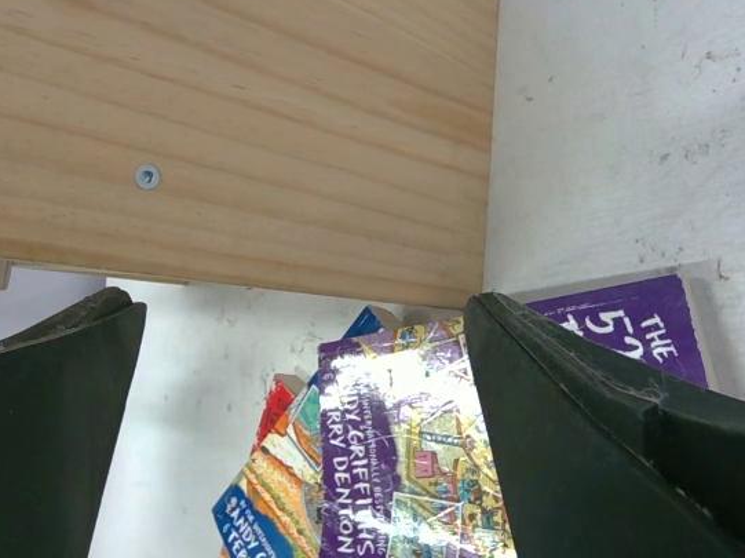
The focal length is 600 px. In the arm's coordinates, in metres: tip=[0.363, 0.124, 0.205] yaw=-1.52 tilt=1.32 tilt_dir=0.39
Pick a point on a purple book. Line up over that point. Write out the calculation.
Purple book: at (635, 316)
Spot straight below the gripper: (632, 337)
Error right in the picture ≈ 0.002 m
Error up in the picture ≈ 0.009 m
Picture right, in the arm's axes = (cos(yaw), sin(yaw)) = (cos(-1.52), sin(-1.52)) = (0.051, -0.999)
Picture up, in the arm's axes = (-sin(yaw), cos(yaw)) = (0.999, 0.051)
Move = error right × picture right + error up × picture up = 0.002 × (0.051, -0.999) + 0.009 × (0.999, 0.051) = (0.009, -0.002) m
New position = tip + move = (0.363, 0.124) + (0.009, -0.002) = (0.372, 0.122) m
Distance to move = √(0.009² + (-0.002)²) = 0.009 m
Lined up already (within 0.02 m)? 0.009 < 0.02, so yes
